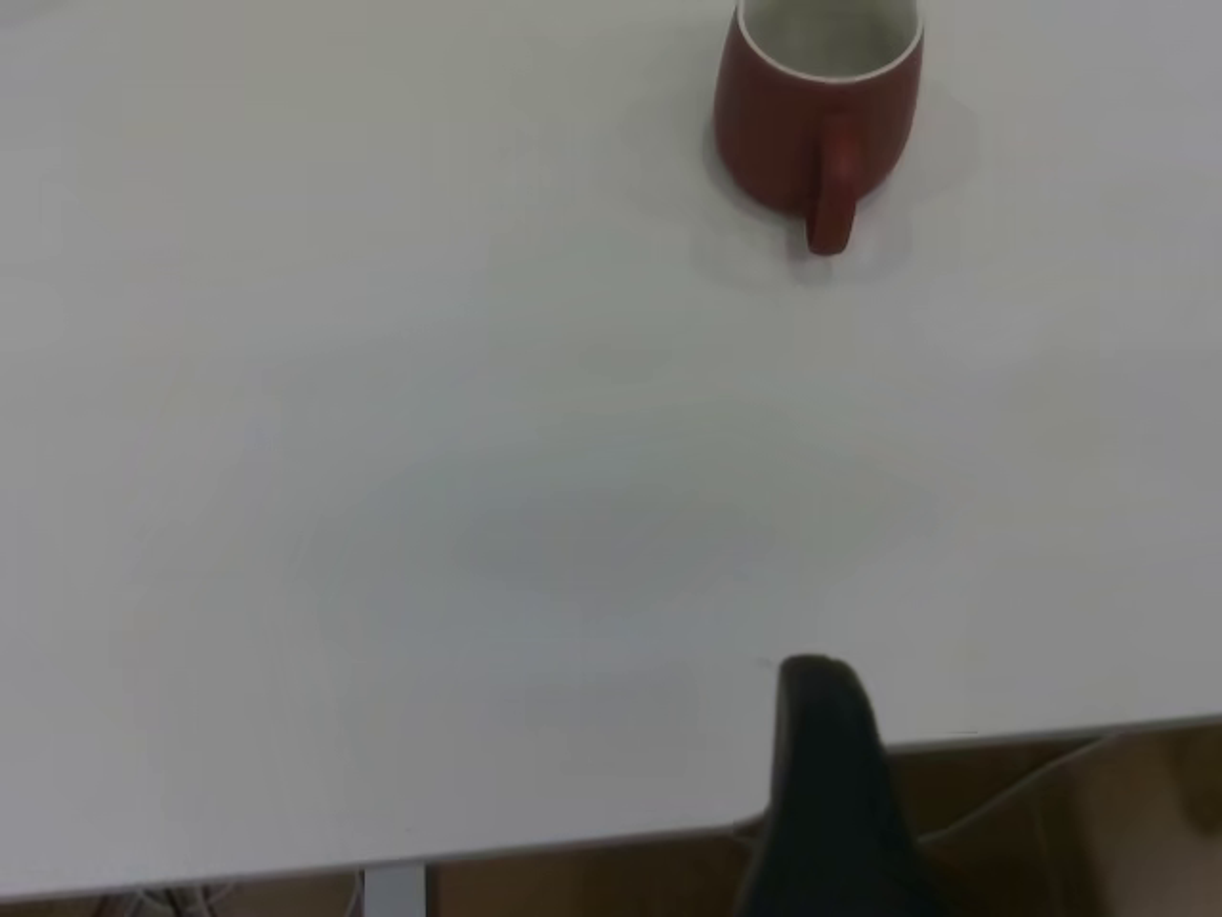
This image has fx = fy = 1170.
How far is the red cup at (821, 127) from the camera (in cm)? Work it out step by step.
Physical span ≈ 9.2 cm
Endpoints: (715, 127), (911, 127)
Span in the image = 911 − 715 = 196 px
Distance from the camera = focal length × physical span ÷ span in the image = 1170 × 9.2 ÷ 196 = 54.9 cm
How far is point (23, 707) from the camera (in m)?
0.477
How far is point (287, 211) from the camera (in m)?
0.570
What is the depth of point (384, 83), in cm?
60.0
